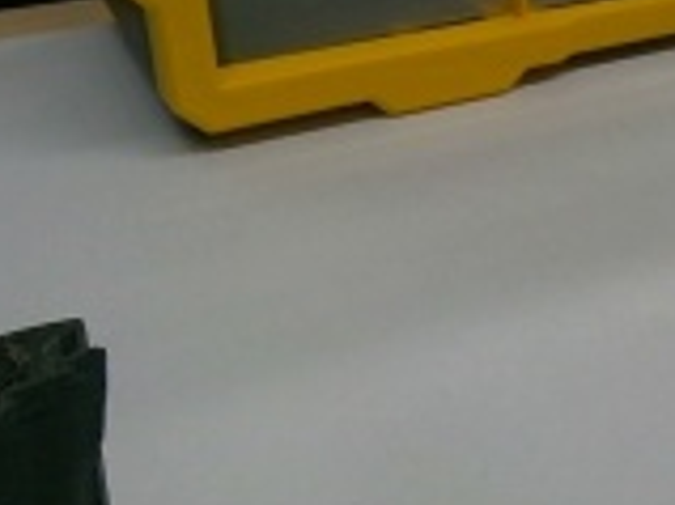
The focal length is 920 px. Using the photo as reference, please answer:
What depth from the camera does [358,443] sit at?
212 mm

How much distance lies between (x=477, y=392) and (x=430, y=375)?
0.53 inches

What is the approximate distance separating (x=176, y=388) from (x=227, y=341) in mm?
20

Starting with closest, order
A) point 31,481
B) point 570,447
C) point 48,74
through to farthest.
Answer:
point 31,481 → point 570,447 → point 48,74

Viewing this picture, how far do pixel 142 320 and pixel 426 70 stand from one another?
0.147 metres

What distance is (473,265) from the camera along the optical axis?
0.266 m

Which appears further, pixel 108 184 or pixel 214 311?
pixel 108 184

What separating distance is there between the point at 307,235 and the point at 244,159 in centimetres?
5.5

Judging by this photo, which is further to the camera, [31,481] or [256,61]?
[256,61]

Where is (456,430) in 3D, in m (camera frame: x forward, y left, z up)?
(0.212, -0.028, -0.042)

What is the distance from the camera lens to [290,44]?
332mm

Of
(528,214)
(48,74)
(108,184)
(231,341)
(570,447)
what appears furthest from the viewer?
(48,74)

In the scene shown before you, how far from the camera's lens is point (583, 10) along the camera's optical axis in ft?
1.188

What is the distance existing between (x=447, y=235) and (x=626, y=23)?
0.149 metres

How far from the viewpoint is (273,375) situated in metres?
0.234

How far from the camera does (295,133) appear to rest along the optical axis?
34.1 cm

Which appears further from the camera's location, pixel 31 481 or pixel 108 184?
pixel 108 184

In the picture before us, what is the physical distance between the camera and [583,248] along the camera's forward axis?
0.269m

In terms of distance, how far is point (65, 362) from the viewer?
85 millimetres

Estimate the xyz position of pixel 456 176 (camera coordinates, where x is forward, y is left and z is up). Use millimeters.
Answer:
(309, -40, 25)

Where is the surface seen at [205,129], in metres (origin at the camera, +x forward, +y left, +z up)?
(0.324, 0.043, 0.041)

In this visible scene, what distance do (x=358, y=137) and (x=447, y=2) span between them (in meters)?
0.063

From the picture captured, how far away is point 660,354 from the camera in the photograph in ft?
0.746
